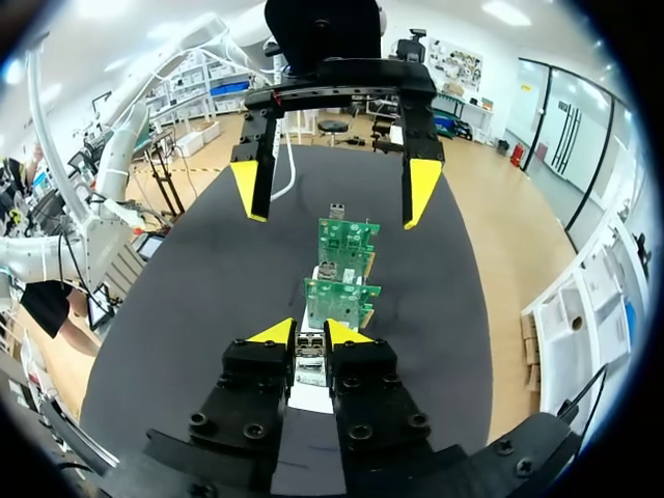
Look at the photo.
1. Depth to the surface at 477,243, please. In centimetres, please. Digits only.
136.5
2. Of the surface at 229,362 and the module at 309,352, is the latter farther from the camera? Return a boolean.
true
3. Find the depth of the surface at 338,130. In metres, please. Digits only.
1.880
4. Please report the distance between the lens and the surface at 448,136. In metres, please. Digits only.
2.914
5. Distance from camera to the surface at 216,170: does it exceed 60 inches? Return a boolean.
true
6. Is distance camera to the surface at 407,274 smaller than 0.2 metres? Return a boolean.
false
